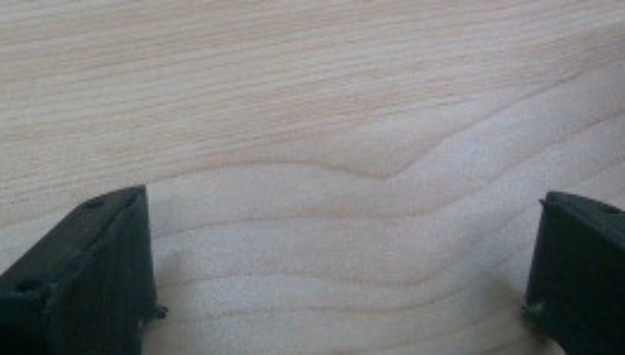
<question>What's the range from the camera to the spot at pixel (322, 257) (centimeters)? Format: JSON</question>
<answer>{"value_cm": 10.6}</answer>
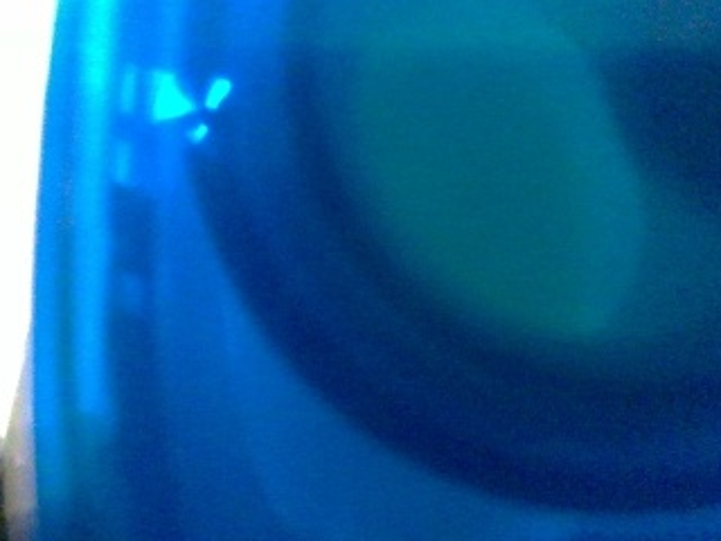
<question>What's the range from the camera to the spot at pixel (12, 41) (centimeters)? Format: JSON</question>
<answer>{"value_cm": 26.3}</answer>
